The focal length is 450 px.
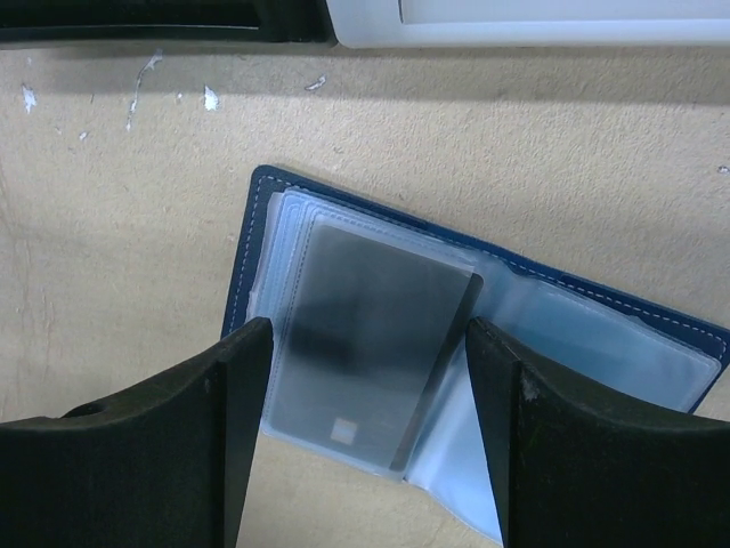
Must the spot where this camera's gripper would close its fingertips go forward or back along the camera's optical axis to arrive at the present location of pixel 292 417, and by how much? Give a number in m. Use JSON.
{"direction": "forward", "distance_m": 0.020}

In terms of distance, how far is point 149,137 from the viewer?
0.153 m

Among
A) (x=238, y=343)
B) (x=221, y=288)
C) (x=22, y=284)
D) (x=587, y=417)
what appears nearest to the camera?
(x=587, y=417)

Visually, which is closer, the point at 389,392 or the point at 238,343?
the point at 238,343

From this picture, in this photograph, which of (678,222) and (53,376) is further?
(53,376)

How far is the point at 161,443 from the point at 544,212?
0.117 meters

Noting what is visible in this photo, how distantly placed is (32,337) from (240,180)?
134 mm

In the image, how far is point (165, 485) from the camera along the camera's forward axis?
73mm

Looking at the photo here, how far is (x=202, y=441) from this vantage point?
0.089 m

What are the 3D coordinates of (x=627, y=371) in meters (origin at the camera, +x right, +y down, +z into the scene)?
(0.078, 0.028, 0.136)

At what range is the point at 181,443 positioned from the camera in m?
0.080

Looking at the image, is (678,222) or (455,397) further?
(455,397)

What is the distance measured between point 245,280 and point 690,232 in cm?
14.4

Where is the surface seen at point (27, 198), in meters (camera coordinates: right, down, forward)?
(-0.135, -0.032, 0.173)

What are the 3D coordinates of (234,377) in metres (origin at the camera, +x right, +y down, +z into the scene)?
(-0.034, 0.024, 0.108)

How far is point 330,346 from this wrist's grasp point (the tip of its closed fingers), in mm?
16

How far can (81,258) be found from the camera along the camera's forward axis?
17.8 centimetres

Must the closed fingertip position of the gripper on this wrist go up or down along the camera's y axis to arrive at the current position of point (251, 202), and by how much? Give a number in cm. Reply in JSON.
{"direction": "up", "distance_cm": 4.2}

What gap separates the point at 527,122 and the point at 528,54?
0.018m

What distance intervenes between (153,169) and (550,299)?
0.462ft

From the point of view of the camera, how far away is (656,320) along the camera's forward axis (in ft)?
0.454

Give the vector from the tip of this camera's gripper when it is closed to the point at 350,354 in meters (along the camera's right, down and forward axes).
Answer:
(-0.006, 0.010, 0.005)

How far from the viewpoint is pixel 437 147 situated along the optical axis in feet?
0.443

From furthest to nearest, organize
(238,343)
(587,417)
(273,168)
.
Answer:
(273,168) > (238,343) > (587,417)

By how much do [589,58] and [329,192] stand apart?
8.3 cm

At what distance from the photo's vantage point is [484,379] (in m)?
0.129

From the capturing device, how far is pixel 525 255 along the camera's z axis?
141 mm
